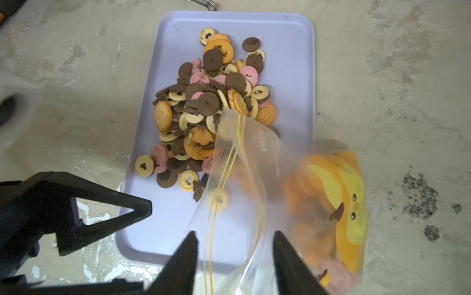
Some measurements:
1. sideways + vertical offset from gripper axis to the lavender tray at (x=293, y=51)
Move 9.6cm to the right and 9.8cm up.
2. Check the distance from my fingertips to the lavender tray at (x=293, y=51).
Looks like 28.8cm.
